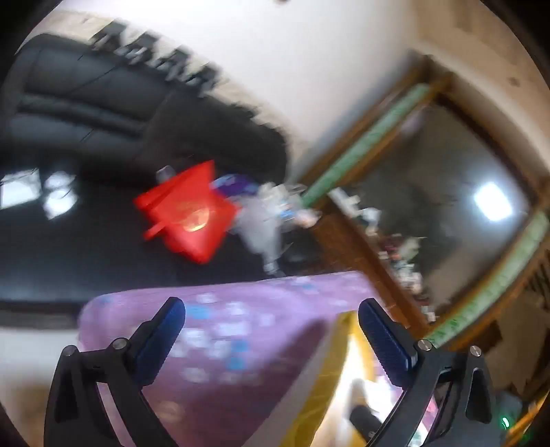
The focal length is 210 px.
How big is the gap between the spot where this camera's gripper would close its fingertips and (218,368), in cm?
8.8

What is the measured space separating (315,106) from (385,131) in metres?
0.544

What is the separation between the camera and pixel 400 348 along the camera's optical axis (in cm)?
6.1

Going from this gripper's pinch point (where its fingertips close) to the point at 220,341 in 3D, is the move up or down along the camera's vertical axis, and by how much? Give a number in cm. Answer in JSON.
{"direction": "down", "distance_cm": 5.7}

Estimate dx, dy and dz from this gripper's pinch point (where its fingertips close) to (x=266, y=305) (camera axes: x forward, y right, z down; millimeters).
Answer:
(106, -6, 45)

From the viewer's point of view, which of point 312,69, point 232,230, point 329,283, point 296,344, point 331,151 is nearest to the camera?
point 296,344

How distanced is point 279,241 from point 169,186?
55.5cm

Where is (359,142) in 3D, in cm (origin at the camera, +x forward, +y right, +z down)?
(140.0, 66.9, -72.3)

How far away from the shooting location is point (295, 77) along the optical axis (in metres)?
1.057

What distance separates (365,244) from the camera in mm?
1270

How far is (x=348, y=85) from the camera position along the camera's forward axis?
125.5 cm

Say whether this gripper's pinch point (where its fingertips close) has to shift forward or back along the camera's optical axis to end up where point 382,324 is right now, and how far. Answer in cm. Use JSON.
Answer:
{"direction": "back", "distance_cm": 5.1}

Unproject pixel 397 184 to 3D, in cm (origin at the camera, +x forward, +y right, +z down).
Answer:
(134.1, 93.3, -38.8)

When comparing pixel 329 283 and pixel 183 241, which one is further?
pixel 183 241

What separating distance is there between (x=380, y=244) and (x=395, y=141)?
802 millimetres

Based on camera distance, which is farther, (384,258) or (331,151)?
(331,151)

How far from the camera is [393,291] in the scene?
1.141 meters

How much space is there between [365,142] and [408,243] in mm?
797

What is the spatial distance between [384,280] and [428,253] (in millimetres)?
405

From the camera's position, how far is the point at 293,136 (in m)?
1.479

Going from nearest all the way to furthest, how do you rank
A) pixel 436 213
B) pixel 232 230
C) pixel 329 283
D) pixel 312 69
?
1. pixel 329 283
2. pixel 232 230
3. pixel 312 69
4. pixel 436 213

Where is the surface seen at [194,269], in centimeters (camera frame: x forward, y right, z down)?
(54.9, -21.3, 9.0)

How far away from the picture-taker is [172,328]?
0.281ft

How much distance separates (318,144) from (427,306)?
151.7cm

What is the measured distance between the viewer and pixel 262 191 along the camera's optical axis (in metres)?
0.962

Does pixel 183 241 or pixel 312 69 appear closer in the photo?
pixel 183 241

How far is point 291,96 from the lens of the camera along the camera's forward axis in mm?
1169
